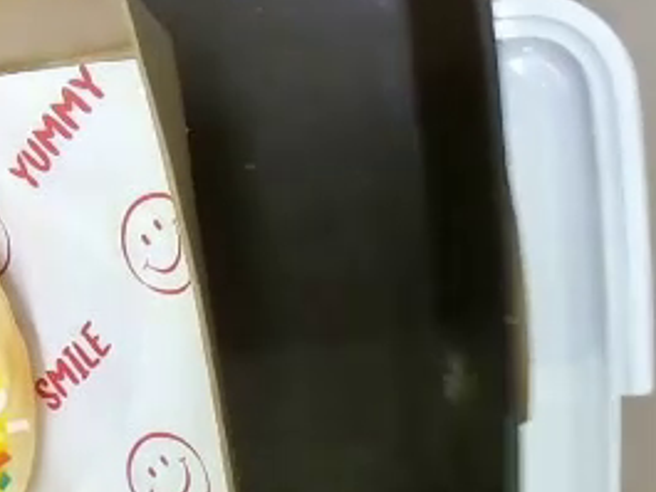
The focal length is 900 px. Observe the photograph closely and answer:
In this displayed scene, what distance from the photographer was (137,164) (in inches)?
6.06

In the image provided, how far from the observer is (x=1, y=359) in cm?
15.1

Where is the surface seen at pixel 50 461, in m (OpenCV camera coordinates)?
(-0.055, 0.043, 0.170)

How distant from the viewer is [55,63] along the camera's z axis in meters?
0.152

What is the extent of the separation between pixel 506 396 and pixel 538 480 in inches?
10.23

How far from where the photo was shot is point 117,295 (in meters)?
0.160

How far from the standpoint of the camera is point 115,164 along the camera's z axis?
6.09 inches

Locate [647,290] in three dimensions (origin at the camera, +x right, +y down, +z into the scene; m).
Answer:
(0.140, 0.017, 0.376)

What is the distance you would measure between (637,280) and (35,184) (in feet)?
0.948

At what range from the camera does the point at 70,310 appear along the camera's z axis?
6.39 inches

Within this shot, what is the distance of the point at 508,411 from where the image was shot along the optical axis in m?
0.192

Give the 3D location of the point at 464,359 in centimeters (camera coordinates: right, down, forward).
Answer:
(2.9, 2.4, 19.0)

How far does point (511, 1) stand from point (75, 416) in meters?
0.262

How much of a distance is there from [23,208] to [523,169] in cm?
27.1

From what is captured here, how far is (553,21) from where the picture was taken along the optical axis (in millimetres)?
355

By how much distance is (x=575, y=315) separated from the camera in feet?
1.319
